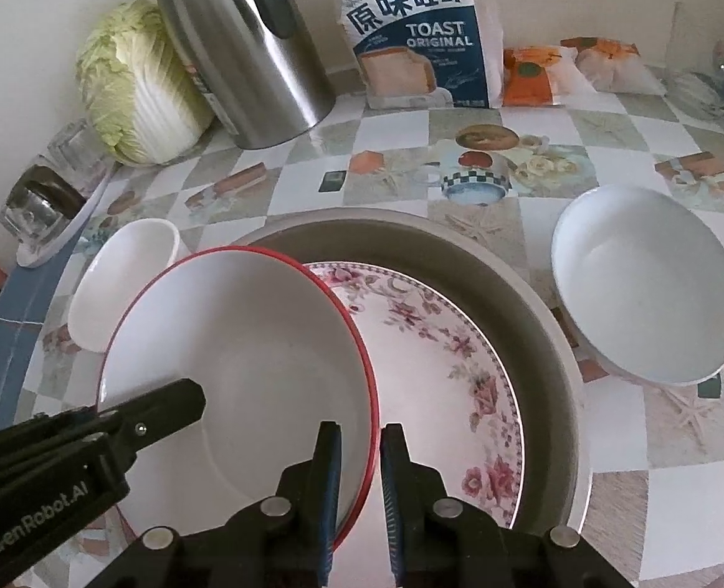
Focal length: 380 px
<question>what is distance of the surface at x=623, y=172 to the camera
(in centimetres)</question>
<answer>~24.1cm.</answer>
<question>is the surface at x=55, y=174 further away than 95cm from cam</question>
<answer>No.</answer>
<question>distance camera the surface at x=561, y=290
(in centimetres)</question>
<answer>~15.4cm.</answer>
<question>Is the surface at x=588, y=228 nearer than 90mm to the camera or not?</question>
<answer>No.</answer>
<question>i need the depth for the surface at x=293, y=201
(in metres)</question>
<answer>~0.312m.</answer>
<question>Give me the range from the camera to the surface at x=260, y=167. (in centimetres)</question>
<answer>~35.5cm.</answer>
